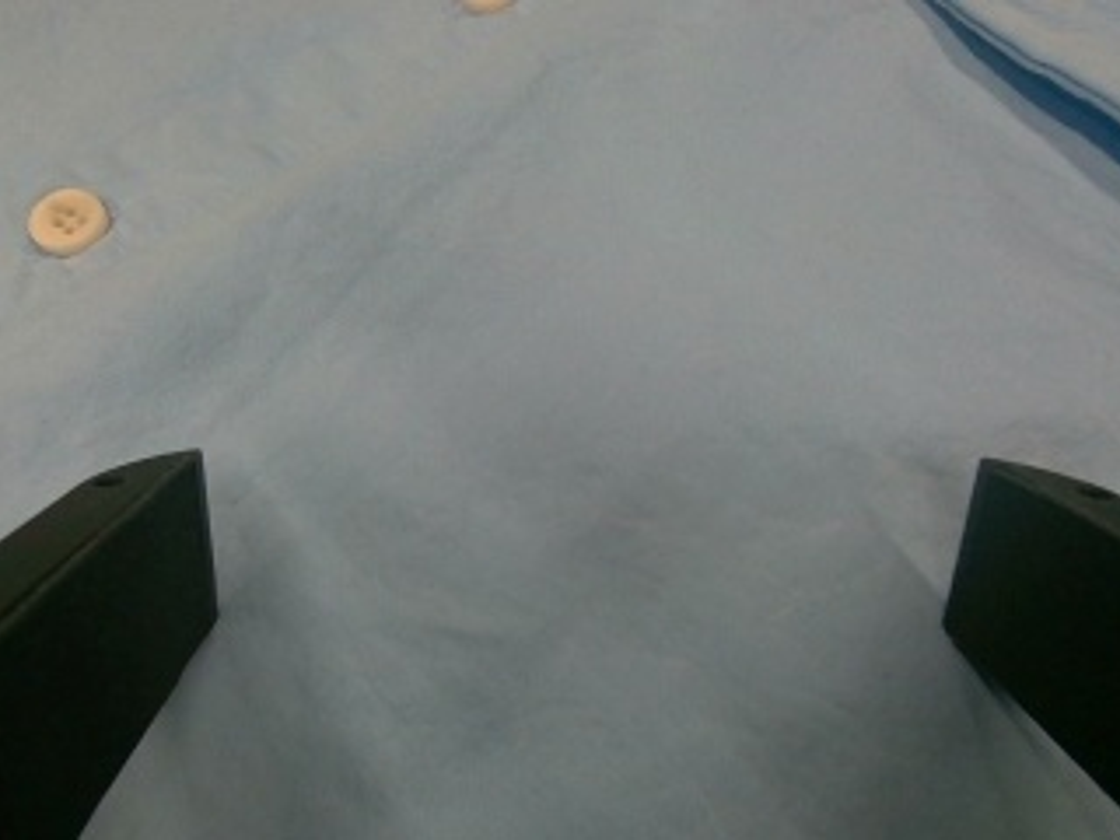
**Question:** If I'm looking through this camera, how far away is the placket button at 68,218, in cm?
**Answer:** Roughly 12.0 cm.

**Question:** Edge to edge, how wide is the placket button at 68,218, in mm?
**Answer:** Something like 13 mm.

